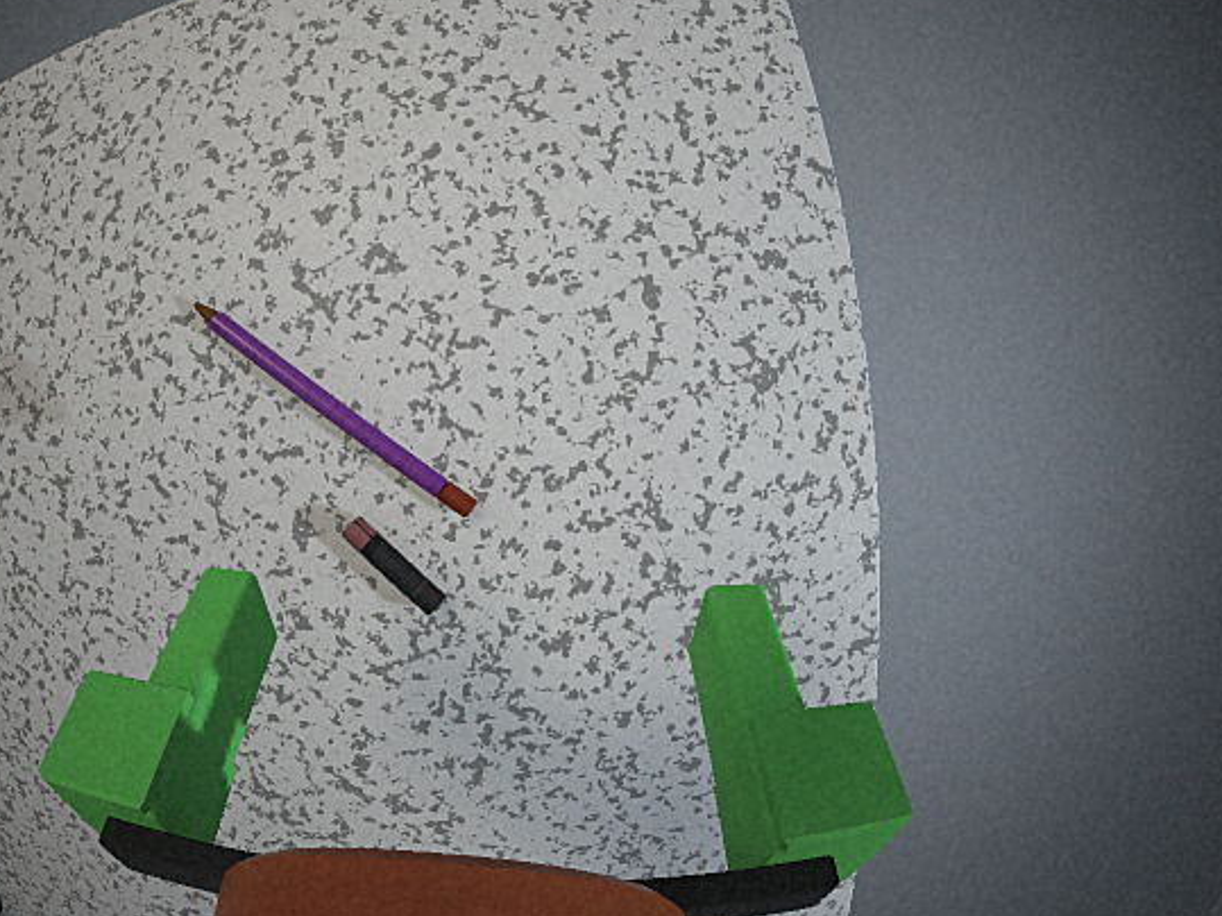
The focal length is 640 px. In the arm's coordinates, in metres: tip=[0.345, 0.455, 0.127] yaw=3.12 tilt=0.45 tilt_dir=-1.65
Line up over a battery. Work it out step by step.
Battery: at (393, 565)
Where the gripper would land: (490, 513)
Gap right in the picture ≈ -0.035 m
Gap up in the picture ≈ -0.018 m
Picture right, in the arm's axes = (cos(yaw), sin(yaw)) = (cos(3.12), sin(3.12)) = (-1.000, 0.022)
Picture up, in the arm's axes = (-sin(yaw), cos(yaw)) = (-0.022, -1.000)
Move = gap right × picture right + gap up × picture up = -0.035 × (-1.000, 0.022) + (-0.018) × (-0.022, -1.000) = (0.035, 0.017) m
Target = tip + move = (0.345, 0.455) + (0.035, 0.017) = (0.380, 0.472) m
Length of the move = √(0.035² + 0.017²) = 0.039 m
Lined up before the move (within 0.02 m)? 0.039 ≥ 0.02, so no
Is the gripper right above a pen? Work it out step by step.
Pen: at (336, 411)
Where the gripper would land: (490, 513)
Gap right in the picture ≈ -0.056 m
Gap up in the picture ≈ 0.038 m
Picture right, in the arm's axes = (cos(yaw), sin(yaw)) = (cos(3.12), sin(3.12)) = (-1.000, 0.022)
Picture up, in the arm's axes = (-sin(yaw), cos(yaw)) = (-0.022, -1.000)
Move = gap right × picture right + gap up × picture up = -0.056 × (-1.000, 0.022) + 0.038 × (-0.022, -1.000) = (0.055, -0.039) m
Target = tip + move = (0.345, 0.455) + (0.055, -0.039) = (0.400, 0.416) m
Length of the move = √(0.055² + (-0.039)²) = 0.067 m
Lined up (within 0.02 m)? 0.067 ≥ 0.02, so no
